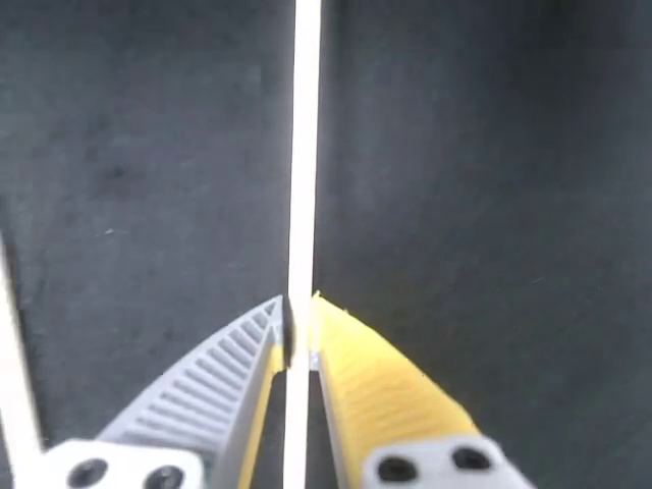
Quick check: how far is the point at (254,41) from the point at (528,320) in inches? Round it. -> 6
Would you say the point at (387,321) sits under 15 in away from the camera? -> yes
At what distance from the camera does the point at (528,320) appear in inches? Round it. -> 8
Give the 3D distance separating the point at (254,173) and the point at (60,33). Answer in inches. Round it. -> 3
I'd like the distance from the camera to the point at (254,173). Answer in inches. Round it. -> 7
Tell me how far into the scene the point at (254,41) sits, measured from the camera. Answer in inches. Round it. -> 7
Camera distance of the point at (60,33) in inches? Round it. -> 7
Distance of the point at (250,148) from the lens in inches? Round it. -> 7
